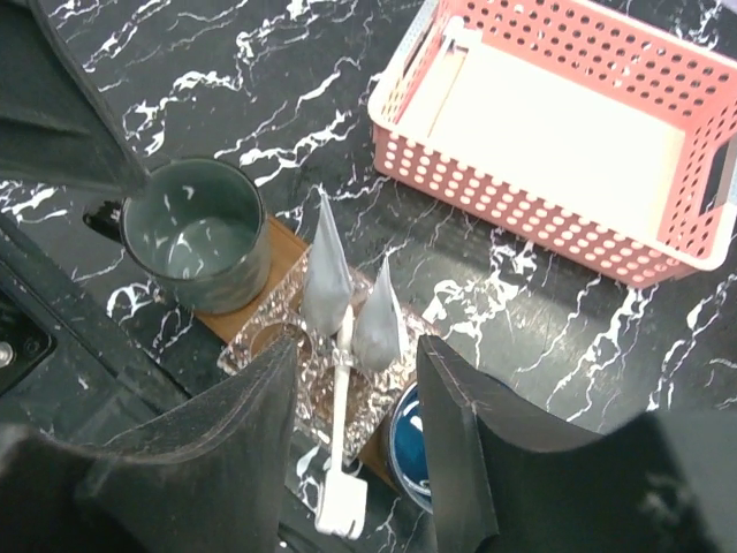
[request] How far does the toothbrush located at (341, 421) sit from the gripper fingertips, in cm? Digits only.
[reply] 15
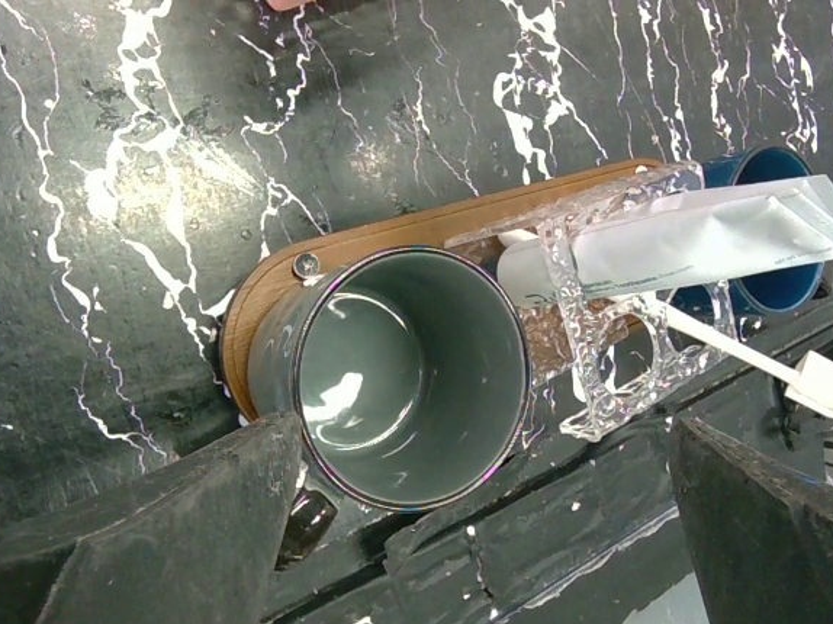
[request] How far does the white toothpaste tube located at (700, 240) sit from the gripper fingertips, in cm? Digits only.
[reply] 11
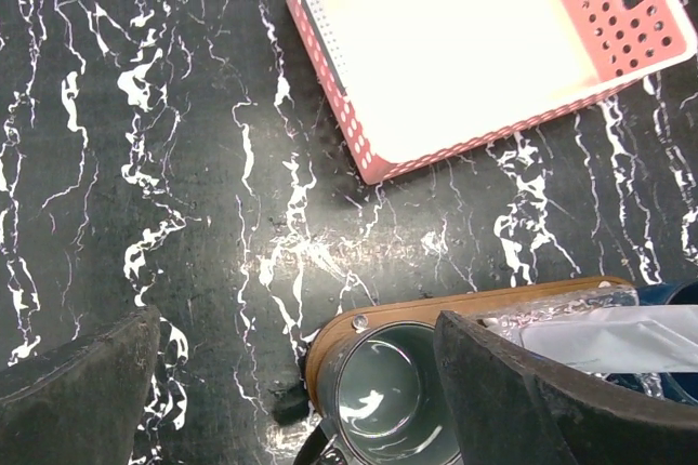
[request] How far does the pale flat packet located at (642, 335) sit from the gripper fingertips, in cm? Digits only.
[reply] 17
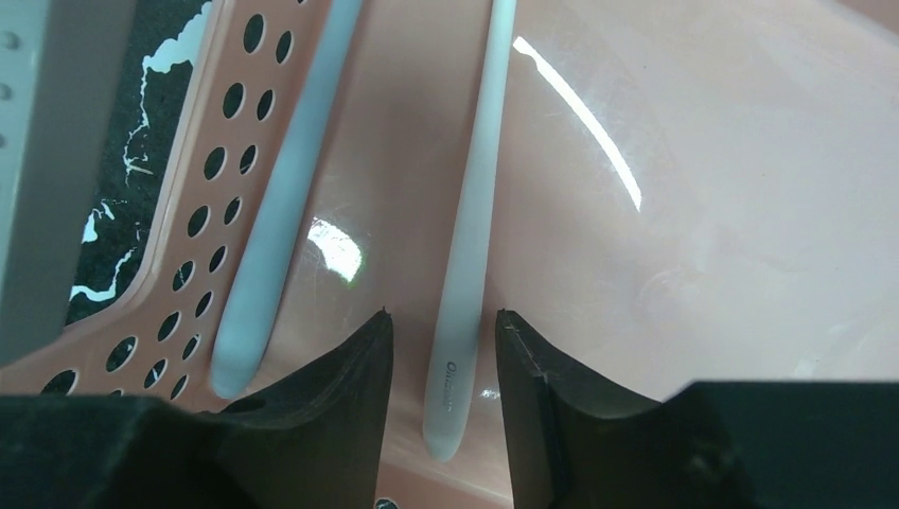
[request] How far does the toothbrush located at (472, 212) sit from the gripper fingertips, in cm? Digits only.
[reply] 4
